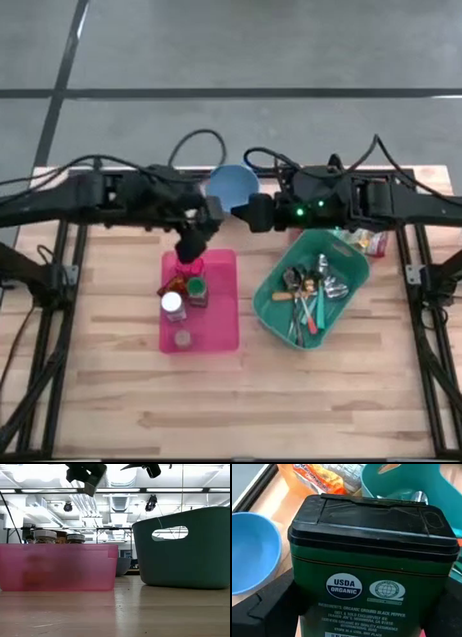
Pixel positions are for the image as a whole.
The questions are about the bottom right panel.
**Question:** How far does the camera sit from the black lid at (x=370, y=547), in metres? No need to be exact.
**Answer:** The depth is 0.07 m.

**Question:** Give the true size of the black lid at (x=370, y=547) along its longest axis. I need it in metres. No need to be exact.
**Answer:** I'd guess 0.05 m.

